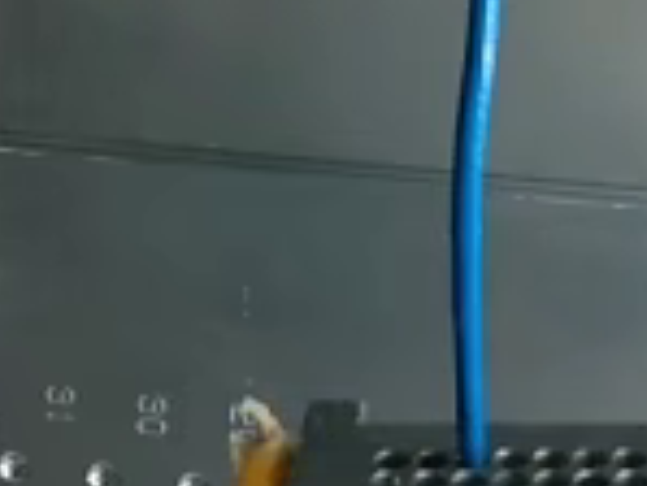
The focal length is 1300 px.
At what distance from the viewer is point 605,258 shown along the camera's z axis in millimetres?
248

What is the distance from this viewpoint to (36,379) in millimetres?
285

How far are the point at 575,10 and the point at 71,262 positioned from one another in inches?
4.52

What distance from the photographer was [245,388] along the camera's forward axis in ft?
0.896

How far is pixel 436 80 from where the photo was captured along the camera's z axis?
251 mm

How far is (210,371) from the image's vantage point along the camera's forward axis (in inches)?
10.80

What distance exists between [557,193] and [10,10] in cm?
11.4

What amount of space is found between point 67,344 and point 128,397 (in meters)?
0.017

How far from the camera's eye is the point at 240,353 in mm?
272

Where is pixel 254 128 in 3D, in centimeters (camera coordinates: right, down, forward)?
(-1.3, -2.3, 26.3)

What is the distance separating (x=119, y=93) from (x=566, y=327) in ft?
0.329

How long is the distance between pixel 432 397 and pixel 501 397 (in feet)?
0.047

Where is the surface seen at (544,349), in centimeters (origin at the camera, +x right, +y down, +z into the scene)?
(4.4, 2.1, 25.5)

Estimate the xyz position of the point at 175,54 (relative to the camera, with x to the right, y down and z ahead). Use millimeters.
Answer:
(-28, -37, 264)

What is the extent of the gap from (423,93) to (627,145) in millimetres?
40

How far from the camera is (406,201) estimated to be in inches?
10.10

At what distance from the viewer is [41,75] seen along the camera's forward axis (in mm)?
273

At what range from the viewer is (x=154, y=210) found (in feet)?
0.890
